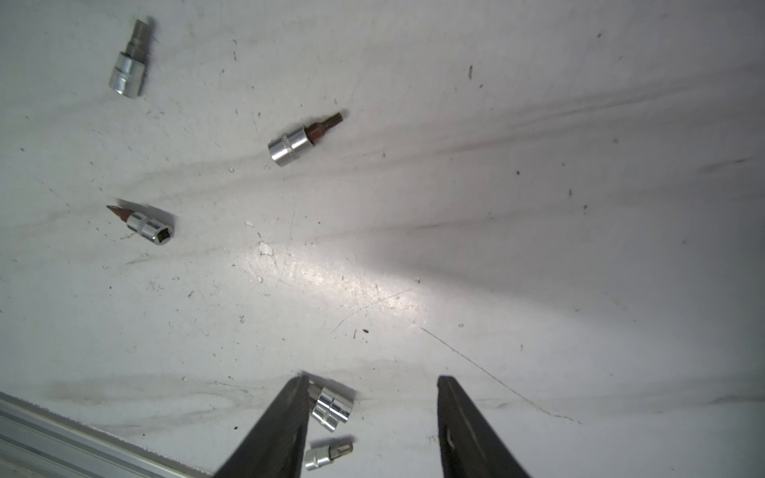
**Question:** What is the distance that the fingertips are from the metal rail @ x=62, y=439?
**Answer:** 11.7 inches.

